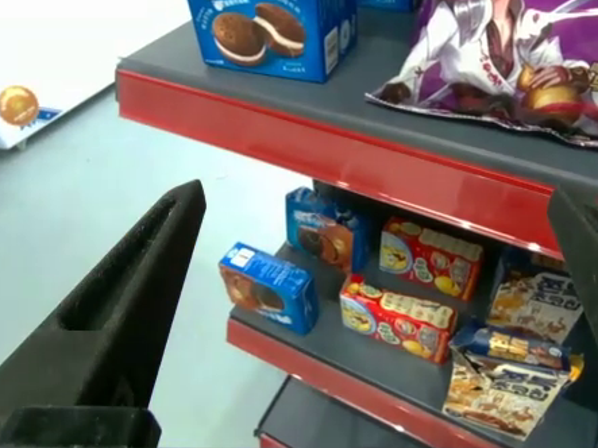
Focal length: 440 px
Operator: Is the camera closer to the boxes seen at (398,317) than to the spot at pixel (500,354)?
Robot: No.
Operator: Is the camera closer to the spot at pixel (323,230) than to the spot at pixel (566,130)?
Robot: No.
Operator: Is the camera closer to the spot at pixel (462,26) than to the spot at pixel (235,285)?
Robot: Yes.
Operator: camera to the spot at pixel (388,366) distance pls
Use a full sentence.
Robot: The spot at pixel (388,366) is at a depth of 571 mm.
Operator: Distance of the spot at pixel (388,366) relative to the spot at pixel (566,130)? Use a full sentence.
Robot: The distance separating the spot at pixel (566,130) and the spot at pixel (388,366) is roughly 399 mm.
